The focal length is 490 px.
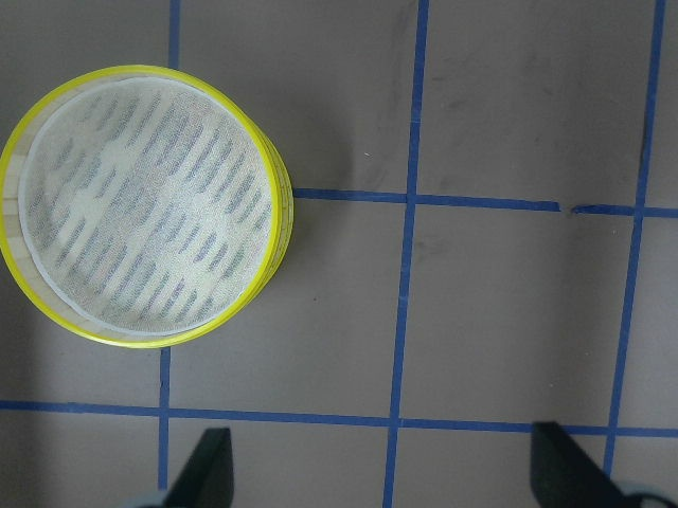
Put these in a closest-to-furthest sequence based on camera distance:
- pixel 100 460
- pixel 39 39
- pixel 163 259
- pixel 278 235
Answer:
pixel 278 235 → pixel 163 259 → pixel 39 39 → pixel 100 460

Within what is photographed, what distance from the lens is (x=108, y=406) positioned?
20.24 inches

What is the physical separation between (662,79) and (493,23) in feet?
0.589

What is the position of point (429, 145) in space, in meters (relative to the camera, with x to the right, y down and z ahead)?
(0.084, -0.105, 0.488)

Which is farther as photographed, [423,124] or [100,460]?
[100,460]

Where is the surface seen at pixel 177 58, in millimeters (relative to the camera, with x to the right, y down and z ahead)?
(-163, -187, 476)

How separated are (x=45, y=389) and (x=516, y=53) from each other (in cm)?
59.2

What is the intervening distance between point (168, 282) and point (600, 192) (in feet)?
1.393

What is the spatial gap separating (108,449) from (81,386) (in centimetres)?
7.4

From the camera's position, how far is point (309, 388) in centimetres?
51.5

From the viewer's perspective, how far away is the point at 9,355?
506mm

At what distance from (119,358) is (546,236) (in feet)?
1.504

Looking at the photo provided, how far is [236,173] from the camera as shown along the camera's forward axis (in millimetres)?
401

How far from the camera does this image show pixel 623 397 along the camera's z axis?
1.710 ft

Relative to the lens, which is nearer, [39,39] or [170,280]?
[170,280]

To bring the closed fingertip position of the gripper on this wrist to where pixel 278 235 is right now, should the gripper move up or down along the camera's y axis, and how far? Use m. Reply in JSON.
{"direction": "up", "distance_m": 0.072}

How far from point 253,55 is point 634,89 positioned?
378mm

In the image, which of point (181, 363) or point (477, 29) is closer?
point (477, 29)

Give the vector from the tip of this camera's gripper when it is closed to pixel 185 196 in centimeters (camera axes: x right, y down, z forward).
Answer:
(-14.3, -10.5, 24.5)

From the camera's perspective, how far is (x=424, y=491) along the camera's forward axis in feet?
1.738

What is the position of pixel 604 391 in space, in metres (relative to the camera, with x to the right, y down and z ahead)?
(0.276, 0.150, 0.520)

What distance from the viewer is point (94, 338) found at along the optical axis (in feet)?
1.257

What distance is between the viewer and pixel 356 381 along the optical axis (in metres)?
0.515

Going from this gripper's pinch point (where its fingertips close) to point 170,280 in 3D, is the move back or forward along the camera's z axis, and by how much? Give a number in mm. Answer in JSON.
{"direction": "forward", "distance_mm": 252}

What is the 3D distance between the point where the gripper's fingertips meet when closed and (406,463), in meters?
0.407

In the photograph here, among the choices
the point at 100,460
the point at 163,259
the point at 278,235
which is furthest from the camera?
the point at 100,460

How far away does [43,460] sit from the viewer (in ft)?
1.706
